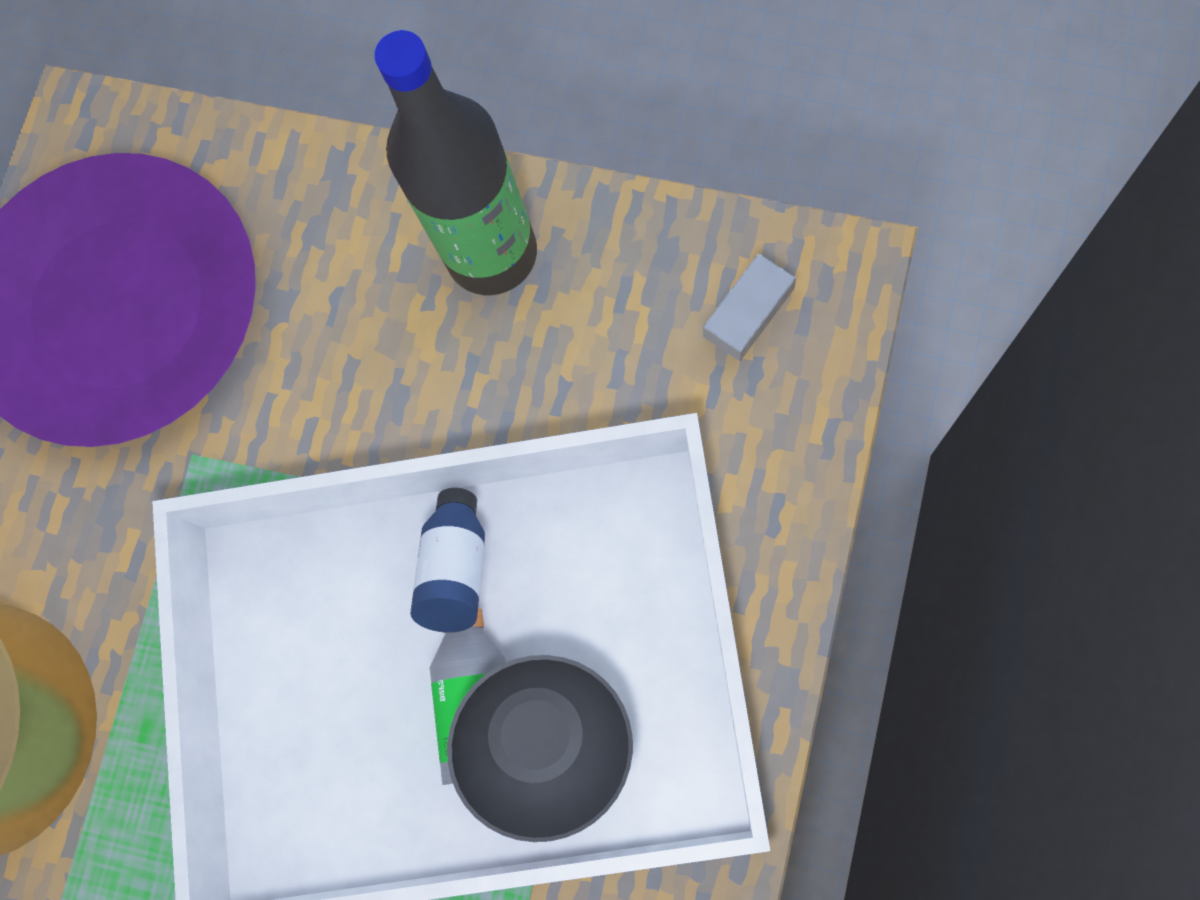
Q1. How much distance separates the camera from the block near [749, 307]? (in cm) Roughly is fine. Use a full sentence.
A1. The z-distance from the camera to the block near [749, 307] is 97 cm.

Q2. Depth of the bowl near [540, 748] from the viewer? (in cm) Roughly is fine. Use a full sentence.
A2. Looking through the camera, the bowl near [540, 748] is about 88 cm away.

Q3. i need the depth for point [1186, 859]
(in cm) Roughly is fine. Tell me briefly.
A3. Measured from the camera, point [1186, 859] is 50 cm away.

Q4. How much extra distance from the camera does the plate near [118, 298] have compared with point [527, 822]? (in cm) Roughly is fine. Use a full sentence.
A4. The plate near [118, 298] is farther from the camera than point [527, 822] by 19 cm.

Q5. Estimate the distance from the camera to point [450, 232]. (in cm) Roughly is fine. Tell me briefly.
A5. The depth of point [450, 232] is 89 cm.

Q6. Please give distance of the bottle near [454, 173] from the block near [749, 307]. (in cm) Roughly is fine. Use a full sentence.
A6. The segment joining the bottle near [454, 173] and the block near [749, 307] has a length of 26 cm.

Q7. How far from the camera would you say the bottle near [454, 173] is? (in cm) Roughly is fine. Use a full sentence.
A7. The bottle near [454, 173] has a depth from the camera of 82 cm.

